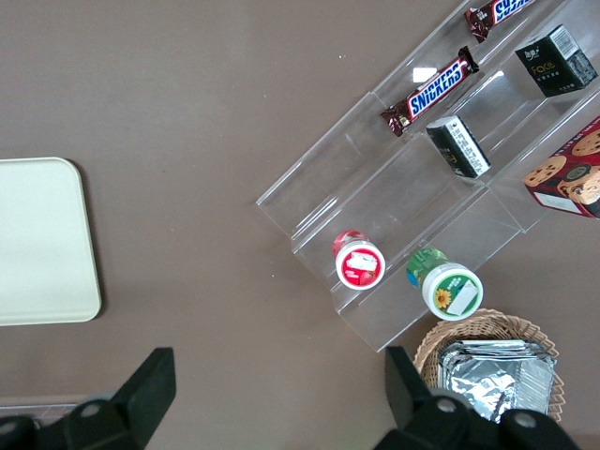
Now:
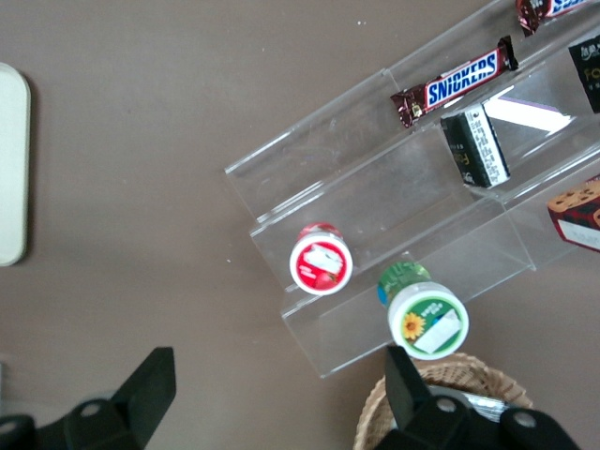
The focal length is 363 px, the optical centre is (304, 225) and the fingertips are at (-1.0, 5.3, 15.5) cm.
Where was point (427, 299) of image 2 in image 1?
[449, 276]
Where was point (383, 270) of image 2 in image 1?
[409, 259]
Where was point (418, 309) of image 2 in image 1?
[443, 285]
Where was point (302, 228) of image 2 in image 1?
[334, 238]
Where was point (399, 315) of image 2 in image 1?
[431, 292]
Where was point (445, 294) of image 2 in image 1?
[461, 270]
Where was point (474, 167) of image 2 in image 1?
[462, 164]
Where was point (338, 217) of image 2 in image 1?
[360, 222]
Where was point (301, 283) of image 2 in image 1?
[348, 284]
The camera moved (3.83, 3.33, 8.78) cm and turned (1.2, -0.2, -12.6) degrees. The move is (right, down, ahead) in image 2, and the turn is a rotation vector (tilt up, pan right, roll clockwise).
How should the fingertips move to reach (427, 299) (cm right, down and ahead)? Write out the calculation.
Match in image 1: (449, 276)
Lens distortion: small
With the camera's turn undone = (449, 276) rotated by (-1.2, 0.2, 12.6) degrees = (436, 315)
Disparity in y = 315 - 299 = 16 px
Pixels from centre = 315 - 225 = 90 px
Depth = (focal length × move down - pixels from centre × move ahead) / disparity = (363 × 3.33 - 90 × 8.78) / 16 = (1208.79 - 790.2) / 16 = 418.59 / 16 = 26.2 cm
Right of the camera = (x - centre x) × depth / focal length = (427 - 304) × 26.2 / 363 = 8.9 cm
Down from the camera = (y - centre y) × depth / focal length = (299 - 225) × 26.2 / 363 = 5.3 cm
From the fingertips = (right, down, depth) - fingertips = (8.9, 5.3, 26.2) - (-1.0, 5.3, 15.5) = (9.9, 0.0, 10.7) cm
Would the fingertips close on that exact spot? no
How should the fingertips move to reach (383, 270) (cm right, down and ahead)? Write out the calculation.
Match in image 1: (409, 259)
Lens distortion: small
With the camera's turn undone = (409, 259) rotated by (-1.2, 0.2, 12.6) degrees = (400, 289)
Disparity in y = 289 - 270 = 19 px
Pixels from centre = 289 - 225 = 64 px
Depth = (focal length × move down - pixels from centre × move ahead) / disparity = (363 × 3.33 - 64 × 8.78) / 19 = (1208.79 - 561.92) / 19 = 646.87 / 19 = 34.0 cm
Right of the camera = (x - centre x) × depth / focal length = (383 - 304) × 34.0 / 363 = 7.4 cm
Down from the camera = (y - centre y) × depth / focal length = (270 - 225) × 34.0 / 363 = 4.2 cm
From the fingertips = (right, down, depth) - fingertips = (7.4, 4.2, 34.0) - (-1.0, 5.3, 15.5) = (8.4, -1.1, 18.5) cm
Would the fingertips close on that exact spot? no
